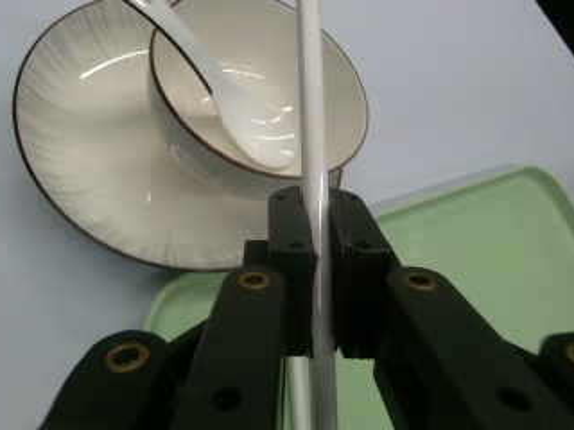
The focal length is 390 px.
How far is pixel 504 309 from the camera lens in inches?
11.48

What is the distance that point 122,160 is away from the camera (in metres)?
0.216

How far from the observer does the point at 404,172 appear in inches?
12.19

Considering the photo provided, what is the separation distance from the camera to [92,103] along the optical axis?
0.219 m

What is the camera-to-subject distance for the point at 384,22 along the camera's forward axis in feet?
1.244

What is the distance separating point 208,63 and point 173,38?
0.074ft

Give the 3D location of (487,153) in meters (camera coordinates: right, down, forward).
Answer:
(0.182, -0.057, 0.361)

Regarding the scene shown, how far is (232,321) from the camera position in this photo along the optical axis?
63 mm

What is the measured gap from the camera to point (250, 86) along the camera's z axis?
0.757 ft

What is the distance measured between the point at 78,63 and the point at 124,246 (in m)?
0.116

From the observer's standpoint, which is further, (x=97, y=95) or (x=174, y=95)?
(x=97, y=95)

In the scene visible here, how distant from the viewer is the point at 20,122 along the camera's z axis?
178 millimetres

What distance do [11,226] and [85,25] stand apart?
0.391 ft

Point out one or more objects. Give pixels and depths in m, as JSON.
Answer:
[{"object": "white chopstick", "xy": [314, 135], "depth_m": 0.102}]

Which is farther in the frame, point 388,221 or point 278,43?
point 388,221

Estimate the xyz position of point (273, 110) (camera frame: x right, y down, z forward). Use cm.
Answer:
(-0.8, -6.3, 23.2)

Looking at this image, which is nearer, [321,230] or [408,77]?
[321,230]

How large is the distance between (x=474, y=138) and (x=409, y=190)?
0.109 m
